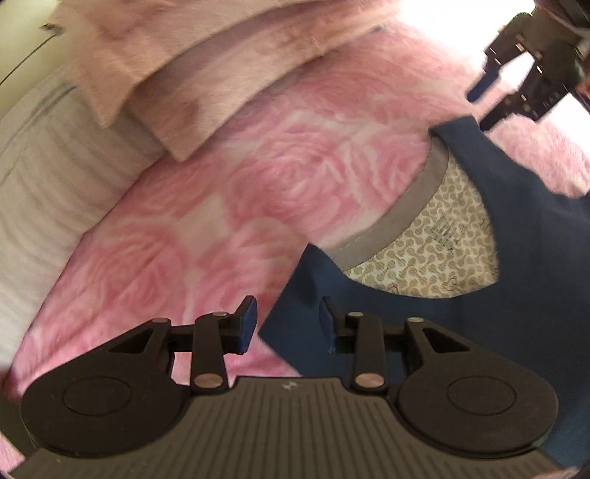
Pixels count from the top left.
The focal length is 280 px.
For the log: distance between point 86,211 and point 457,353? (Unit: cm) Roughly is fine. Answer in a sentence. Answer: They're about 36 centimetres apart.
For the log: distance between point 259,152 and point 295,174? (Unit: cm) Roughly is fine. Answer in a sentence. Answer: They're about 5 centimetres apart.
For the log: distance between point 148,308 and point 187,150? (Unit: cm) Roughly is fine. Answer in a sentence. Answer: They're about 17 centimetres apart.
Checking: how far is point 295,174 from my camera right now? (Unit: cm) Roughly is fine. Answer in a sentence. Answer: Its depth is about 25 centimetres.
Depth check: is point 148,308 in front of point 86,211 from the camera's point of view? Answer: yes
